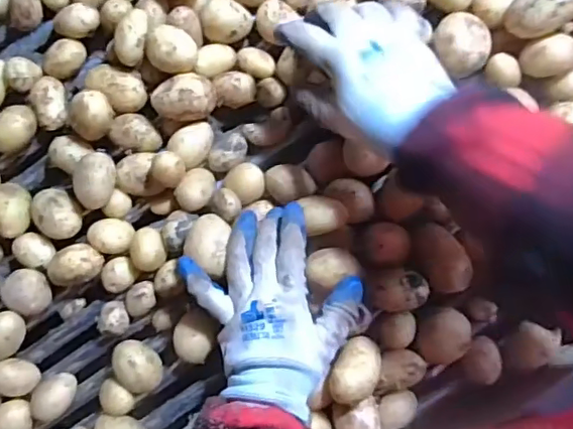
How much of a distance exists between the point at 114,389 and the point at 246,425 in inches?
6.89

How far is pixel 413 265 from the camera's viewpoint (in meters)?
0.55

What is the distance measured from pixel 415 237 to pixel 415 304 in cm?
6.2

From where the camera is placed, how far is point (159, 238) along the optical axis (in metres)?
0.53

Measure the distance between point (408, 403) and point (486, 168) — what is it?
0.26 metres

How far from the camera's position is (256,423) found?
425mm

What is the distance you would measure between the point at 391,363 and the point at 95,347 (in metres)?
0.29

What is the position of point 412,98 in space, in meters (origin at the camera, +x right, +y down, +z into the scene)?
(0.085, -0.081, 0.412)

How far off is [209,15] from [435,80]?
0.22 metres

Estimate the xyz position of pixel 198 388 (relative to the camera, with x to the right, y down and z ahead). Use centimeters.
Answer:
(-9.0, 17.2, 55.7)

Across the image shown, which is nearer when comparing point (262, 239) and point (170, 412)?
point (262, 239)

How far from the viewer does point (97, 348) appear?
562mm

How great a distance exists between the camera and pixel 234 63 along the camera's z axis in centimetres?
54.9

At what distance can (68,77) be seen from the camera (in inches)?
21.91

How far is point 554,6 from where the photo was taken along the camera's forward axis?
49.8 cm

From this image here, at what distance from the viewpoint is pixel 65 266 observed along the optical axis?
1.696 feet

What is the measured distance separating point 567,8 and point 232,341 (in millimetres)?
392

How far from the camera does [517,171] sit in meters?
0.36

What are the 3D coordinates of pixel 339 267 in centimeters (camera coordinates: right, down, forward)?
(4.2, 4.5, 49.3)

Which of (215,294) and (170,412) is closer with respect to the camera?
(215,294)
